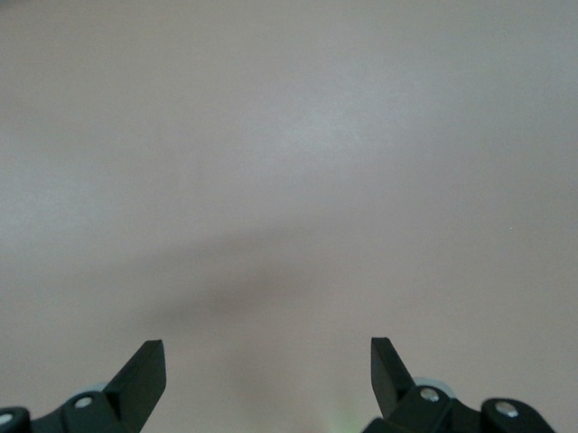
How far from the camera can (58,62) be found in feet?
1.943

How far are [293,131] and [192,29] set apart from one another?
0.240m

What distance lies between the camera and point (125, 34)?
0.586 m

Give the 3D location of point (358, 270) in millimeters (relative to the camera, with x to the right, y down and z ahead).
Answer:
(123, 96, 643)

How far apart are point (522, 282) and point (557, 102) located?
0.327m

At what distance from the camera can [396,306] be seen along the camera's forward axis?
2.140ft

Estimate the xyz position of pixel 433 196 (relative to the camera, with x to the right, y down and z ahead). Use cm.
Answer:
(25.4, -3.9, 62.5)

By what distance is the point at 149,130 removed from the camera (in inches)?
23.94

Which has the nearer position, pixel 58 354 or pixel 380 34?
pixel 380 34

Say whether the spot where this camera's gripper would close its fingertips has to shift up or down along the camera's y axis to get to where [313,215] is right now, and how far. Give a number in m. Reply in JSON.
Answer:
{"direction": "up", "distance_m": 0.065}

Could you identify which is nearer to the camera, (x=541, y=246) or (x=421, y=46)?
(x=421, y=46)

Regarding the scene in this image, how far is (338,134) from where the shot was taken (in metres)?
0.609

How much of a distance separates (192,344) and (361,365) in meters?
0.325

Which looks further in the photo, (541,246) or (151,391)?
(541,246)

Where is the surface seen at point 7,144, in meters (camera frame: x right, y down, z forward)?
(-0.500, -0.129, 0.610)

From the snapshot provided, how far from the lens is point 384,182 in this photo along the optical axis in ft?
2.039

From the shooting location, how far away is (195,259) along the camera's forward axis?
0.640m

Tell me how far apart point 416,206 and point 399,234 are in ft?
0.193

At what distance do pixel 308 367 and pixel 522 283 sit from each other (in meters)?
0.433

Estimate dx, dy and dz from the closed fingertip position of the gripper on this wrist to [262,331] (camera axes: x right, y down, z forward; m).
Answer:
(-0.043, 0.154, 0.494)

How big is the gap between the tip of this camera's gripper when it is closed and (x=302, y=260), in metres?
0.478

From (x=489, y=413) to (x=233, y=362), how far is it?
2.079ft

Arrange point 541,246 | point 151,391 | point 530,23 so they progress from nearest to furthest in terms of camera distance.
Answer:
1. point 151,391
2. point 530,23
3. point 541,246

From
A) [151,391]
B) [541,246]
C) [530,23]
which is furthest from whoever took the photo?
[541,246]

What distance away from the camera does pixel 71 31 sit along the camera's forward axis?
0.585 meters

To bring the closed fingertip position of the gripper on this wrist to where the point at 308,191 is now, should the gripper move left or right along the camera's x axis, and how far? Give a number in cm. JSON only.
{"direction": "right", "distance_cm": 4.2}

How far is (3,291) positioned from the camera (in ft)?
2.115
